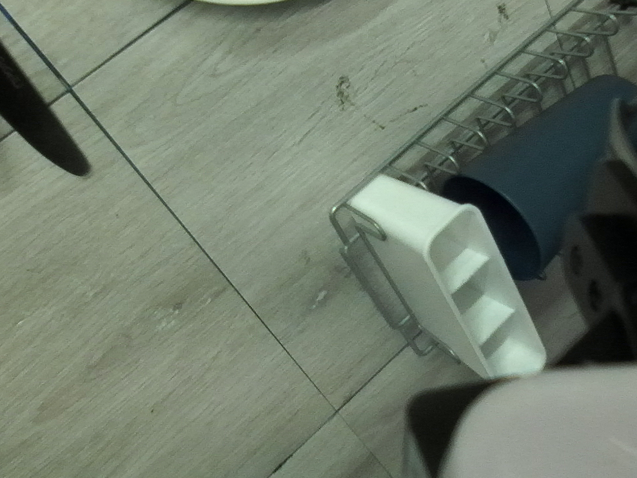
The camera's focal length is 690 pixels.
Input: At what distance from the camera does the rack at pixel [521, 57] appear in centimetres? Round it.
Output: 51 centimetres
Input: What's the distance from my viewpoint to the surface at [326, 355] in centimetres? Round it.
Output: 51 centimetres
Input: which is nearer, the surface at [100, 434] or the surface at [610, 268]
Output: the surface at [610, 268]
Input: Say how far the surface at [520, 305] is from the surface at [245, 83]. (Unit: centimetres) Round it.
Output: 22 centimetres
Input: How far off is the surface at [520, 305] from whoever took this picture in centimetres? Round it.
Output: 44 centimetres
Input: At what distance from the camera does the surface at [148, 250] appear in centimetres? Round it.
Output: 42 centimetres
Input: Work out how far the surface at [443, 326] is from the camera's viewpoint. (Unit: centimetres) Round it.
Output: 46 centimetres
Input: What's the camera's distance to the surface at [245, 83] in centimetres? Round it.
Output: 41 centimetres
